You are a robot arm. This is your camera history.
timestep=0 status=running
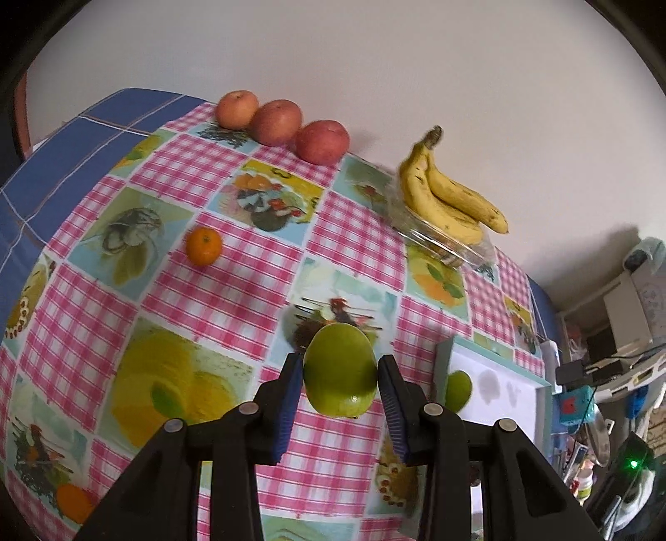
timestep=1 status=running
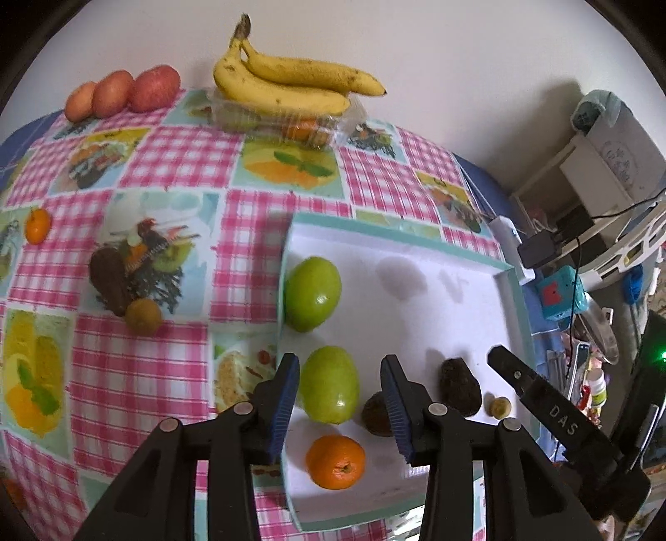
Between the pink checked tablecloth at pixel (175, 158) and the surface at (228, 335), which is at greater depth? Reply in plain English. The pink checked tablecloth at pixel (175, 158) is further.
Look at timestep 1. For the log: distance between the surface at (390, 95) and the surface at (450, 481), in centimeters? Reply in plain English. Approximately 48.1 cm.
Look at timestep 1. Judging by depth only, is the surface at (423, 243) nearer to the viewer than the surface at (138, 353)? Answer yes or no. no
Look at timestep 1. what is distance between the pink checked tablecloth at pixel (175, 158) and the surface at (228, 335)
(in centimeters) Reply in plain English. Close to 19.2 cm.
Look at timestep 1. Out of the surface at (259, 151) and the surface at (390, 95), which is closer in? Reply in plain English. Going with the surface at (259, 151).
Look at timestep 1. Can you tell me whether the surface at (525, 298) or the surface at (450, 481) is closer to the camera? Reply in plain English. The surface at (450, 481) sits closer.
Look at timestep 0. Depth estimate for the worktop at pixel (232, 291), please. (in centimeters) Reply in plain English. It's 21.8 cm away.
